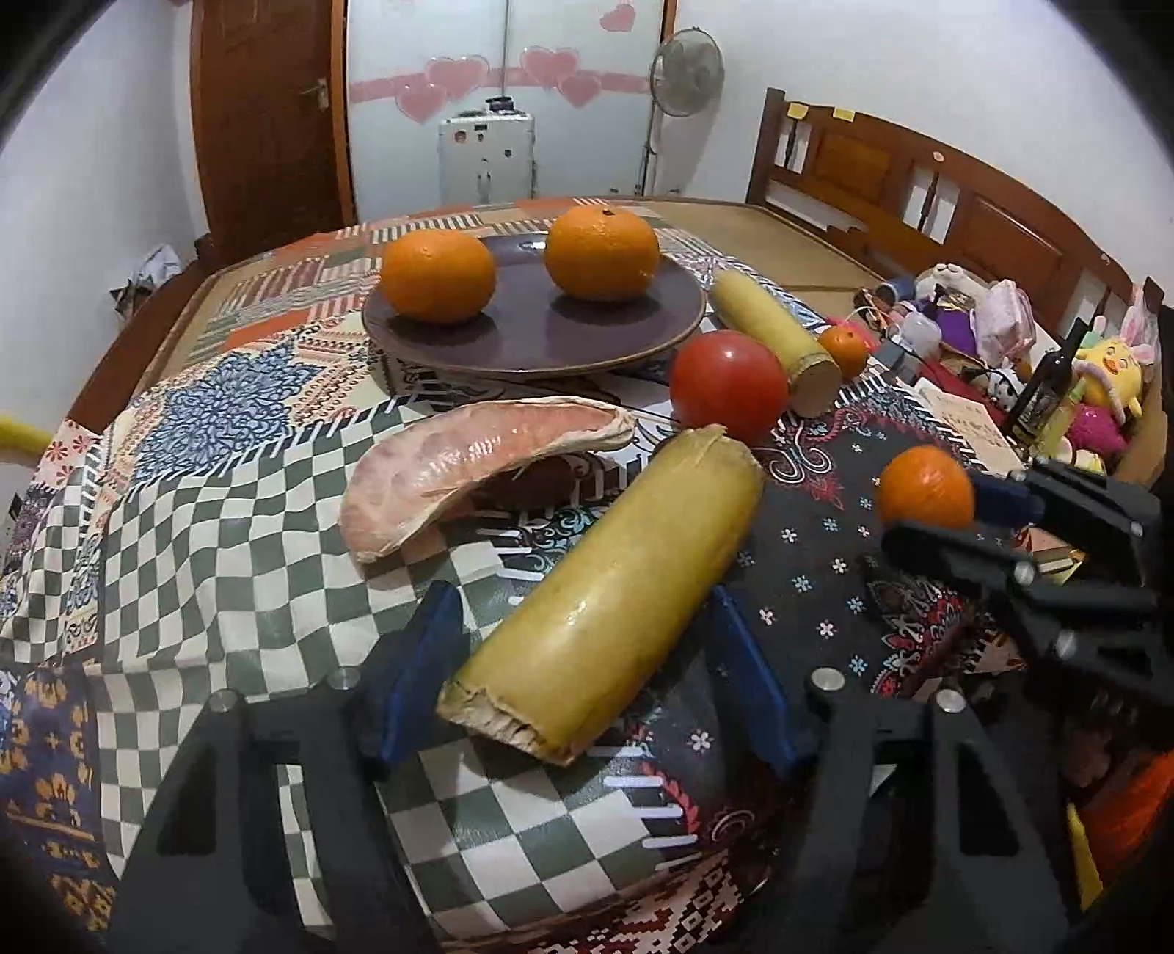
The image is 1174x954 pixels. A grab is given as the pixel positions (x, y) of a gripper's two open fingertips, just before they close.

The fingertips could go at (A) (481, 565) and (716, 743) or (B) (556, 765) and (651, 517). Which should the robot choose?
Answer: A

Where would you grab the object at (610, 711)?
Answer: [[550, 553], [717, 660]]

